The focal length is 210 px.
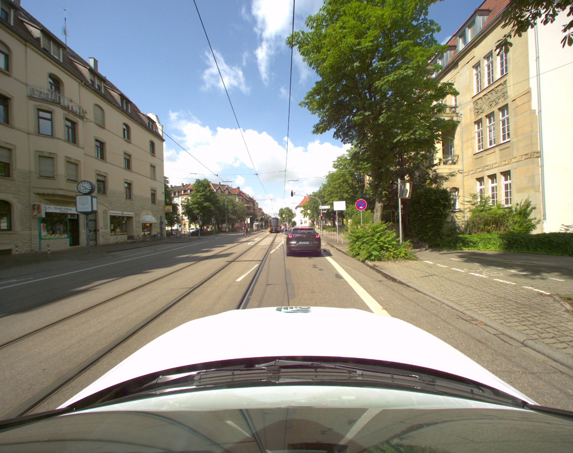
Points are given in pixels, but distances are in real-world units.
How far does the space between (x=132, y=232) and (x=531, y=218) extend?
3554 cm

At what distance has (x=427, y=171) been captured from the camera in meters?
15.3

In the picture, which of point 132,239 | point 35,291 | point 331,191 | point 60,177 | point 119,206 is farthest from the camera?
point 331,191

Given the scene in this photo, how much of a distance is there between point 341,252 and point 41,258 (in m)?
18.4

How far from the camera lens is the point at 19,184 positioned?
48.4 feet

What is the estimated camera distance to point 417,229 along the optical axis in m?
12.0

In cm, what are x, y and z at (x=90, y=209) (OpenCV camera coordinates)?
(-1413, -108, 1511)

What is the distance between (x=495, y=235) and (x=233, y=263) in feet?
41.4

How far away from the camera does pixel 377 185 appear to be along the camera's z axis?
10347 millimetres

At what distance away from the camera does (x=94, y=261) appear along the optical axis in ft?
41.8

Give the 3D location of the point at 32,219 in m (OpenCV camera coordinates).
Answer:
(-18.56, -0.42, 15.43)

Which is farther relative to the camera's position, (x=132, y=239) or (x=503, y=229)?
(x=132, y=239)

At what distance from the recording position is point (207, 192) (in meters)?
50.0

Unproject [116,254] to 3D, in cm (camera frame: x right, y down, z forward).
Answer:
(-1303, 215, 1605)

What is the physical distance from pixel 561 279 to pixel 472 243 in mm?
6377

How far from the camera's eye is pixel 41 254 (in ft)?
48.8

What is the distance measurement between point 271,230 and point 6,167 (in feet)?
118

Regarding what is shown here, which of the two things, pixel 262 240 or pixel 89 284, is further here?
pixel 262 240

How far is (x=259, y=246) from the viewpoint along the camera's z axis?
1691 centimetres

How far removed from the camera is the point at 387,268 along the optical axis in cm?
769

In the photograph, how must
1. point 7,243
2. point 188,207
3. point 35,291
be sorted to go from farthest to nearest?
point 188,207
point 7,243
point 35,291

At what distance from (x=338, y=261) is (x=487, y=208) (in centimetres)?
1160

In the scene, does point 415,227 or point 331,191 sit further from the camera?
point 331,191
